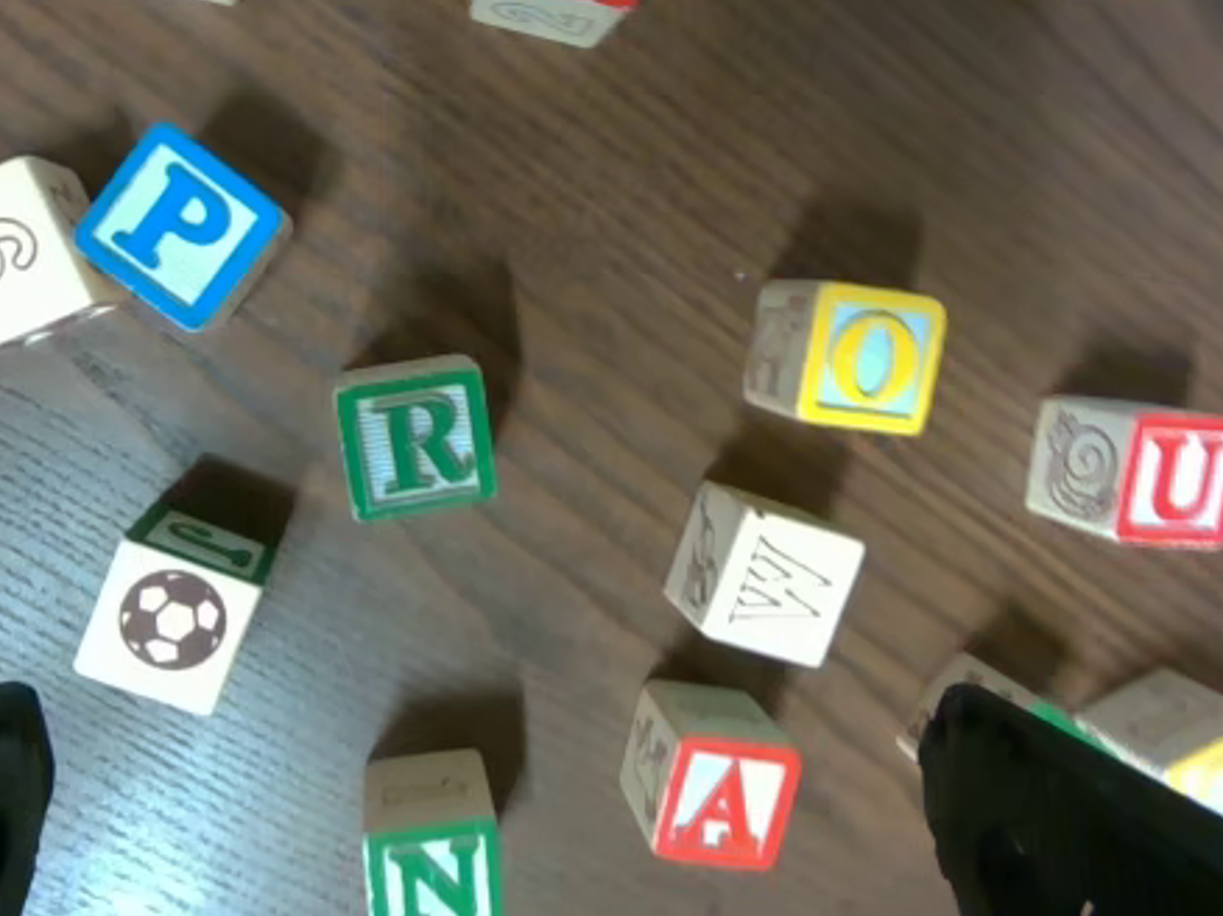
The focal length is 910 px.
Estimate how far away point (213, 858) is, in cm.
22.5
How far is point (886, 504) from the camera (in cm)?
23.0
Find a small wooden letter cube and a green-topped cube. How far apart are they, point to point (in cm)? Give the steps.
Small wooden letter cube: at (431, 814), depth ≈ 20.1 cm
Green-topped cube: at (411, 414), depth ≈ 18.3 cm
Gap in the image plane ≈ 8.9 cm
Depth gap = 20.1 - 18.3 = 1.8 cm
Straight-line distance = √(gap in the image plane² + depth gap²) = √(8.9² + 1.8²) = 9.1 cm
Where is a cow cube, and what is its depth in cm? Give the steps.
Location: (710, 763)
Opposite edges: (623, 759), (795, 794)
Span in pixels = √((795 - 623)² + (794 - 759)²) = 176 px
Real span ≈ 4.2 cm
Depth = focal length · real span / span in pixels = 910 · 4.2 / 176 = 21.7 cm
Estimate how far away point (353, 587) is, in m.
0.218
